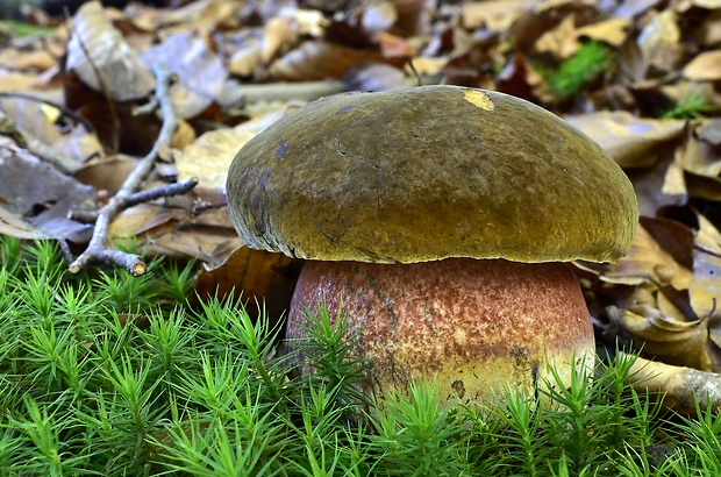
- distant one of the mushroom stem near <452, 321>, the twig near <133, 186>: The twig.
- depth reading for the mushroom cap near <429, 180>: 8in.
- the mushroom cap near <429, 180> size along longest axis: 4in.
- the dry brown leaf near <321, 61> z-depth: 18in.
